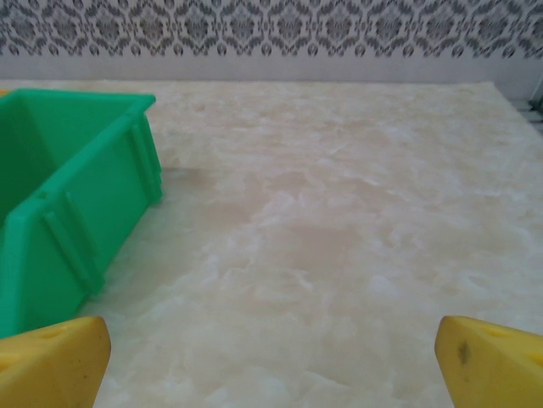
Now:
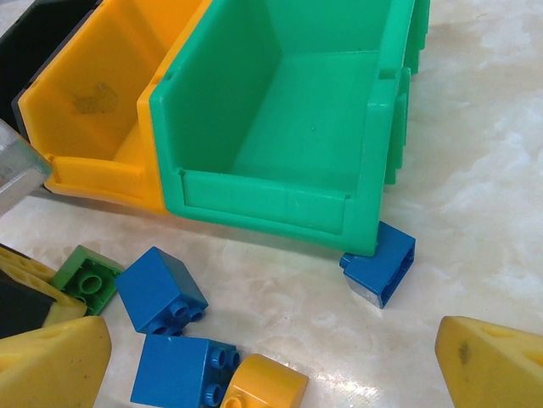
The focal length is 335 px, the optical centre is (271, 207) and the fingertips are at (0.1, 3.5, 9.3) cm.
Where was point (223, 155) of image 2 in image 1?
out of view
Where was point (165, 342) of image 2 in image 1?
out of view
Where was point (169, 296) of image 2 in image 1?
out of view
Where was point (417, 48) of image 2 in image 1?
[151, 183]
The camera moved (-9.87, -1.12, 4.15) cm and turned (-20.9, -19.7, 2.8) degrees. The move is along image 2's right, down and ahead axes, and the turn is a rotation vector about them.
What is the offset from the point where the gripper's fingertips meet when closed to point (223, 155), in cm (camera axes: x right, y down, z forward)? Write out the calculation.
In image 1: out of view, so can't triangulate
Depth by eye ≈ 22.4 cm
Right of the camera = (x - centre x) · depth / focal length = (223 - 271) · 22.4 / 335 = -3.2 cm
Down from the camera = (y - centre y) · depth / focal length = (155 - 207) · 22.4 / 335 = -3.5 cm
Offset = (right, down, depth) - fingertips = (-3.2, -3.5, 22.4) - (0.1, 3.5, 9.3) = (-3.3, -7.0, 13.1) cm
Between the fingers? no
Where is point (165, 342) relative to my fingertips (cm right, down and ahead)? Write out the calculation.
In image 1: out of view, so can't triangulate
Depth by eye ≈ 16.9 cm
Right of the camera = (x - centre x) · depth / focal length = (165 - 271) · 16.9 / 335 = -5.3 cm
Down from the camera = (y - centre y) · depth / focal length = (342 - 207) · 16.9 / 335 = 6.8 cm
Offset = (right, down, depth) - fingertips = (-5.3, 6.8, 16.9) - (0.1, 3.5, 9.3) = (-5.4, 3.3, 7.6) cm
Between the fingers? no
